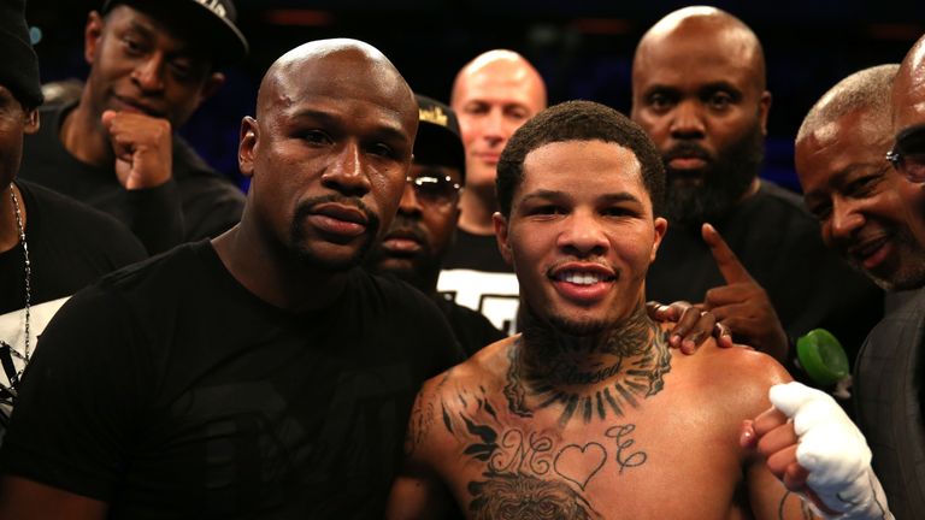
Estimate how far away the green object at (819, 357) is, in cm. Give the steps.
Edges: (806, 333), (839, 381)
Real size ≈ 10.8 cm
Size in pixels = sqrt((839 - 806)^2 + (381 - 333)^2) = 58 px
Focal length ≈ 1180 px
Depth = focal length * real size / size in pixels = 1180 * 10.8 / 58 = 219.7 cm
